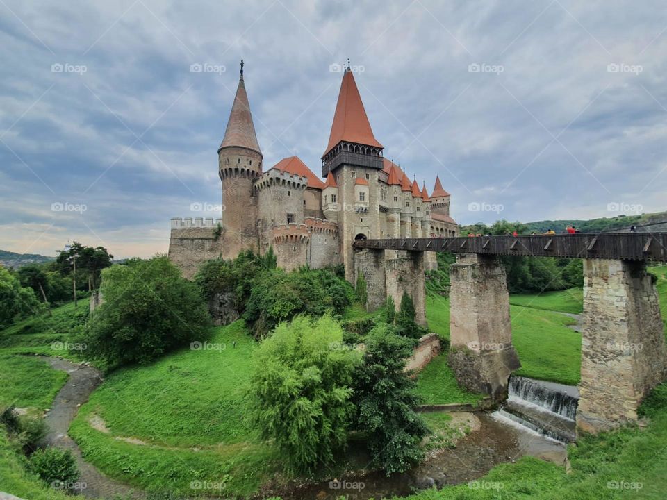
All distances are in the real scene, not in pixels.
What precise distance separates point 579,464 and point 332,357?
8.10 m

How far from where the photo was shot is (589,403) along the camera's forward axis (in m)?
10.0

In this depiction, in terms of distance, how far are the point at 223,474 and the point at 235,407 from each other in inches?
130

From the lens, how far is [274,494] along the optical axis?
10.1 m

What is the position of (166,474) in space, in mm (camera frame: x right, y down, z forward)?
(-6398, 8607, 11078)

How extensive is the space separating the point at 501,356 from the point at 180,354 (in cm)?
2130

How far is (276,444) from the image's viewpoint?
10477 mm

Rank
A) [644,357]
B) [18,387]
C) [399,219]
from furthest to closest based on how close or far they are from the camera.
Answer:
[399,219] > [18,387] > [644,357]

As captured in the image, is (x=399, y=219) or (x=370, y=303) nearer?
(x=370, y=303)

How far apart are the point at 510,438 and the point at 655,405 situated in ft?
16.5

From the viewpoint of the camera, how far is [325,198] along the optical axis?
1253 inches

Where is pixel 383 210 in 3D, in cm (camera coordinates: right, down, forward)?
(607, -482, 3488)

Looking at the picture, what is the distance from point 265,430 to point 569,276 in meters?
53.0

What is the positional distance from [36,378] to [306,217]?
24936mm

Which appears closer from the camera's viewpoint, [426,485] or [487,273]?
[426,485]

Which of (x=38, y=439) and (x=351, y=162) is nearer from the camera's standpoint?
(x=38, y=439)

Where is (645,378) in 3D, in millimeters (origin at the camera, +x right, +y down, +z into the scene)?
(10382, 4261, 9617)

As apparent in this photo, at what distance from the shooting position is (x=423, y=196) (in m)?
42.6

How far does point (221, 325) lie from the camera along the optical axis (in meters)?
26.6

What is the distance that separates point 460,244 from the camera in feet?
55.8

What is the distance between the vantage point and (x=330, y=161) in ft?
109

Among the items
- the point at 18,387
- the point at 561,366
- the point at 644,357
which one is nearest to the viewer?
the point at 644,357

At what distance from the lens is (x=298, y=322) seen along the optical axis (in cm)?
1252
